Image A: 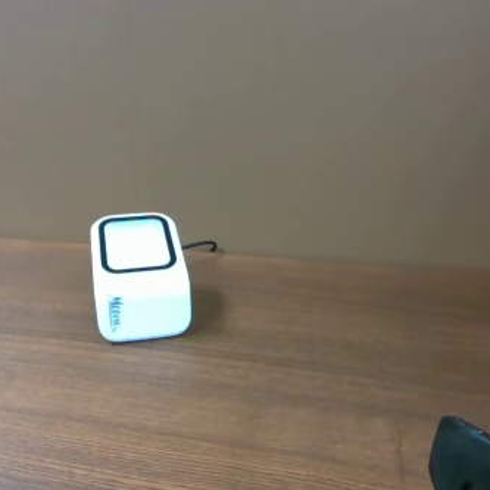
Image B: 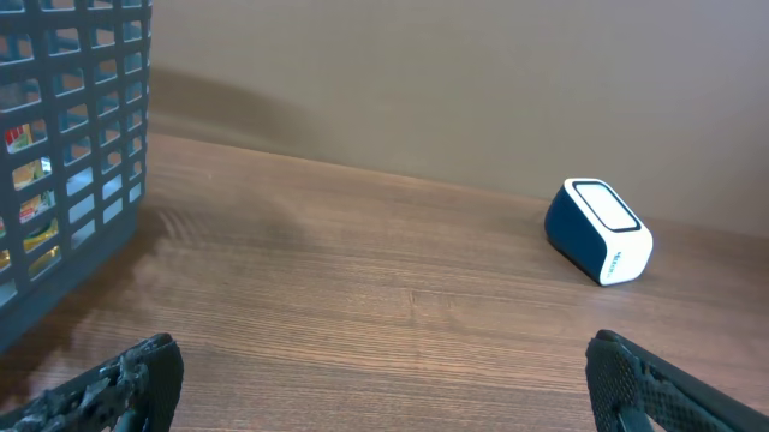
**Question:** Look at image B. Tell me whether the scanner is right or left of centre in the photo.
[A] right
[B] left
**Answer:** A

